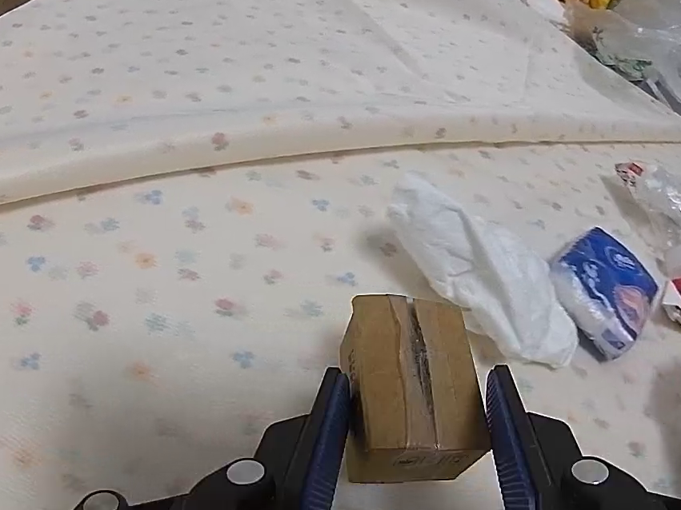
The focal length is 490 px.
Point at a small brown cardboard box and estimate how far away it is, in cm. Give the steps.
Pixel: (403, 352)
Edges: (352, 390), (478, 382)
Apparent span = sqrt((478 - 352)^2 + (390 - 382)^2) = 126 px
Physical span: about 3.2 cm
Distance = focal length * physical span / apparent span = 490 * 3.2 / 126 = 12.4 cm
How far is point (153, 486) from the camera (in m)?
0.12
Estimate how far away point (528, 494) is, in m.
0.08
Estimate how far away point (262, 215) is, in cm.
20.2
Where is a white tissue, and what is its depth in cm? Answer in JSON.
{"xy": [474, 262], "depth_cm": 17.8}
